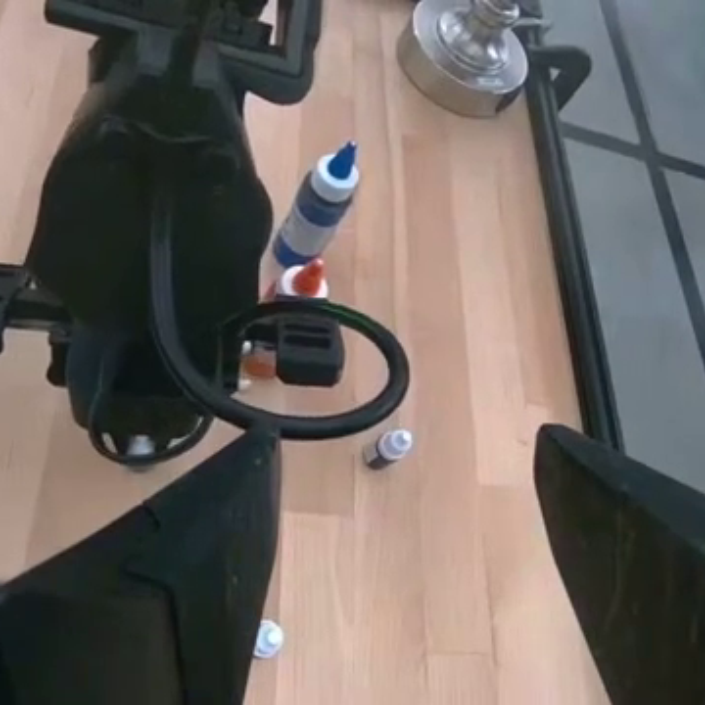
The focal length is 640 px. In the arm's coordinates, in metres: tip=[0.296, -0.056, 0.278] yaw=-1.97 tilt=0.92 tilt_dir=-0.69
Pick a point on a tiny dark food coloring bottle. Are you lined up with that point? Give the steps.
Tiny dark food coloring bottle: at (388, 449)
Going straight down, the gripper lands at: (170, 622)
Offset right in the image ≈ 0.117 m
Offset up in the image ≈ 0.101 m
Image right, in the arm's axes = (cos(yaw), sin(yaw)) = (cos(-1.97), sin(-1.97)) = (-0.389, -0.921)
Image up, in the arm's axes = (-sin(yaw), cos(yaw)) = (0.921, -0.389)
Move = offset right × image right + offset up × image up = 0.117 × (-0.389, -0.921) + 0.101 × (0.921, -0.389) = (0.048, -0.147) m
Goal = tip + move = (0.296, -0.056) + (0.048, -0.147) = (0.344, -0.203) m
Distance to move = √(0.048² + (-0.147)²) = 0.155 m
Lined up (within 0.02 m)? 0.155 ≥ 0.02, so no
